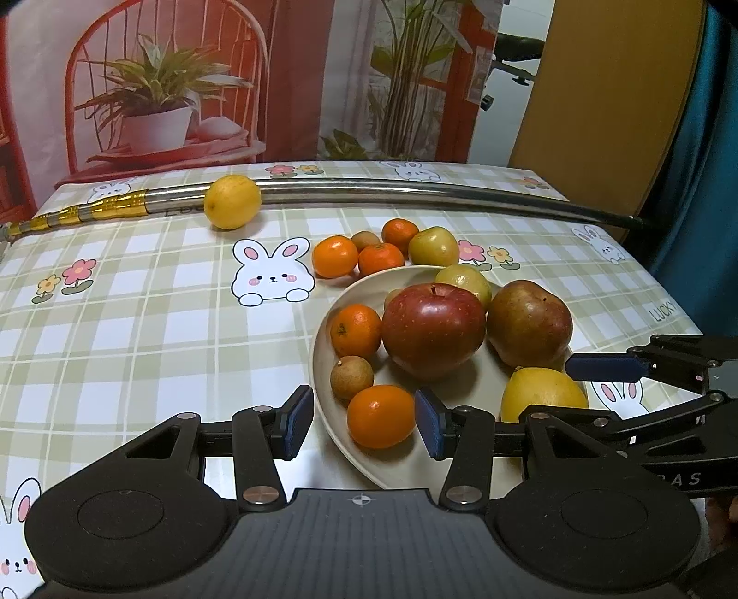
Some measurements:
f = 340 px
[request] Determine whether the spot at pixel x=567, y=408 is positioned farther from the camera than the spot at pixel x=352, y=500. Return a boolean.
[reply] true
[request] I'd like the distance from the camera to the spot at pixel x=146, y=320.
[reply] about 23 cm
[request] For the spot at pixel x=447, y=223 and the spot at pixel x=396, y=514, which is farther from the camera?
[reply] the spot at pixel x=447, y=223
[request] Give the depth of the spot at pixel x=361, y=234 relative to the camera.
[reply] about 31 cm
